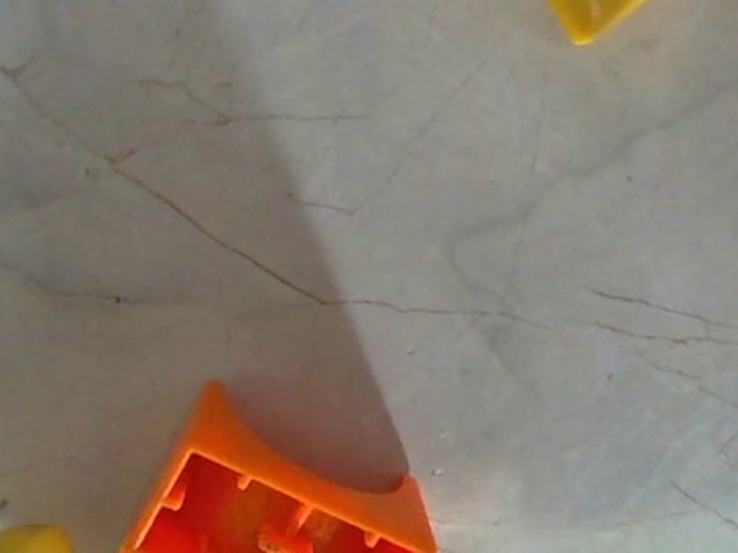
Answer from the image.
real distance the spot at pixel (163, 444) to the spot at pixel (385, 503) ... 0.030 m
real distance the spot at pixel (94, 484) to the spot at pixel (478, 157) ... 0.065 m
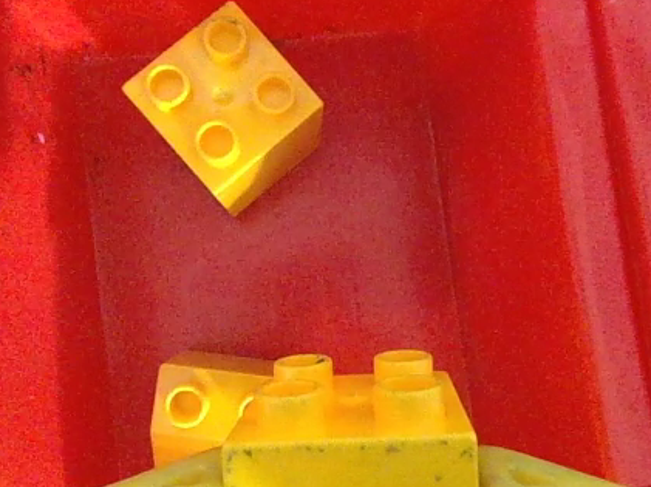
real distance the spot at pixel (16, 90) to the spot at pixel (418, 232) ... 0.104 m
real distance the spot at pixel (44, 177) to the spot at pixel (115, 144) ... 0.028 m
